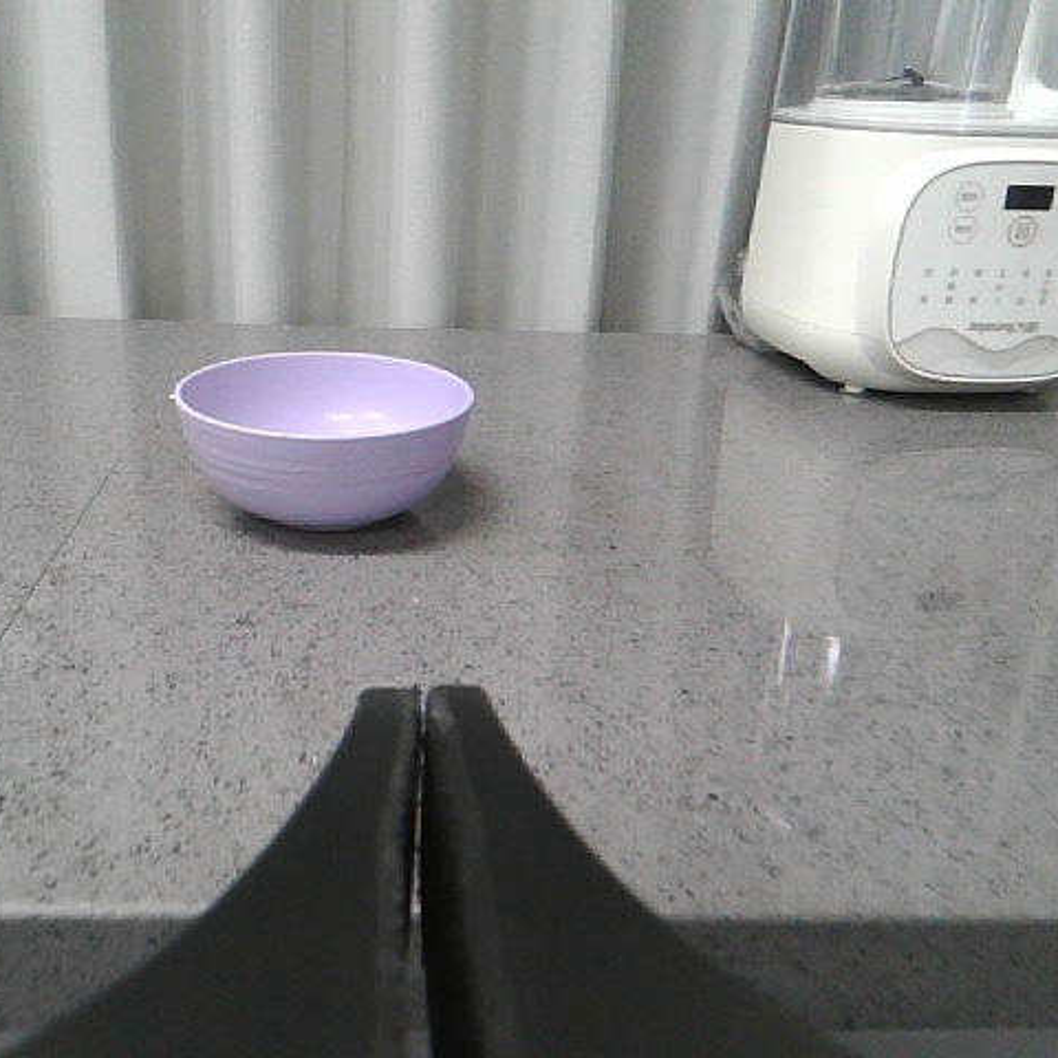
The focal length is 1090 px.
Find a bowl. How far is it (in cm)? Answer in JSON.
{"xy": [322, 439], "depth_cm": 43.1}
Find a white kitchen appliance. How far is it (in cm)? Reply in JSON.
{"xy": [946, 199], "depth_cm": 64.3}
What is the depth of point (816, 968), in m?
0.286
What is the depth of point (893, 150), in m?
0.657
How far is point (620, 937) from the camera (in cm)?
7.2
